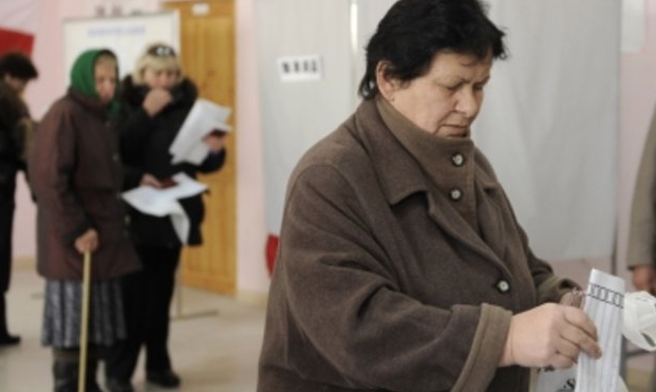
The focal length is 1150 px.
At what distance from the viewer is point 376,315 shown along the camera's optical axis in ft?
5.05

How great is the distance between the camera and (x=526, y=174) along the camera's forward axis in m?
4.32

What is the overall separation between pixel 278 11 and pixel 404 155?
329 centimetres

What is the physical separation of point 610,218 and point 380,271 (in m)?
3.13

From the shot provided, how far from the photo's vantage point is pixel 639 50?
4.91 metres

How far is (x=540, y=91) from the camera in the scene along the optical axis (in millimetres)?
4324

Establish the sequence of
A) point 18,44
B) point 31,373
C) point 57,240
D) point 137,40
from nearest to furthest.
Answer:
point 57,240, point 31,373, point 137,40, point 18,44

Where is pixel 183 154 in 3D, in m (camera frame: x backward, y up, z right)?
(-5.02, 0.18, -0.63)

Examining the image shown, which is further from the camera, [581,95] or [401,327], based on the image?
[581,95]

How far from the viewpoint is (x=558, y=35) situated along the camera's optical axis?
4.35 metres

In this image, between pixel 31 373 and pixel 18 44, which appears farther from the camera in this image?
pixel 18 44

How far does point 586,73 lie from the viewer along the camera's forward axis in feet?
14.5

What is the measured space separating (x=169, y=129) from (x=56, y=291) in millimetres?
976

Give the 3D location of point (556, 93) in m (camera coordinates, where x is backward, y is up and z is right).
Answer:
(-4.36, 0.39, 0.87)

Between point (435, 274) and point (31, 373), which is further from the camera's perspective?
point (31, 373)

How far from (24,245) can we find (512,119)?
16.6 ft

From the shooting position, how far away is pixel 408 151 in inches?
67.0

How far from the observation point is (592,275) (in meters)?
1.47

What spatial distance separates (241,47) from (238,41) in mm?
48

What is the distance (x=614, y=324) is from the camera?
1445 millimetres

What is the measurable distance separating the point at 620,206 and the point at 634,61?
2.10 ft

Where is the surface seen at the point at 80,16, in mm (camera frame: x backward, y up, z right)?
(-8084, 1261, -1734)

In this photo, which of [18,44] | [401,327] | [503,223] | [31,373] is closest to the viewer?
[401,327]
